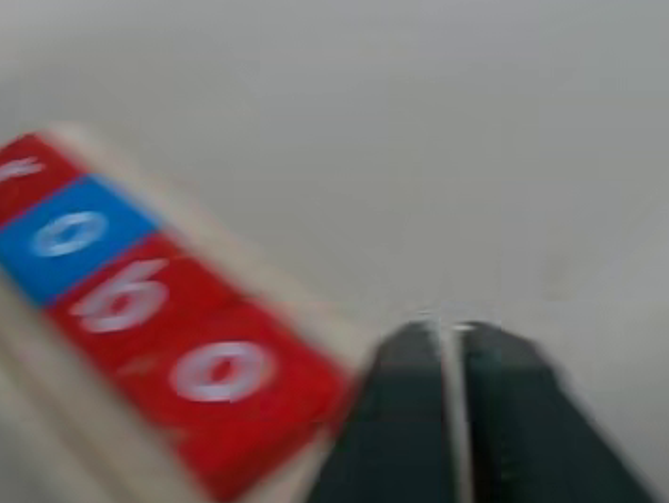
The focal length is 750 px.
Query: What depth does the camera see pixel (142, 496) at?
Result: Close to 132 mm.
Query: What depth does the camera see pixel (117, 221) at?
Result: Close to 175 mm.
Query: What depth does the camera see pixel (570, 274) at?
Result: Close to 148 mm.
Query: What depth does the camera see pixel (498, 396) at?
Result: Close to 76 mm.
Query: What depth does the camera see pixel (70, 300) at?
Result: Close to 160 mm.
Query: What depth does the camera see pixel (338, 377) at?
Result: Close to 134 mm.
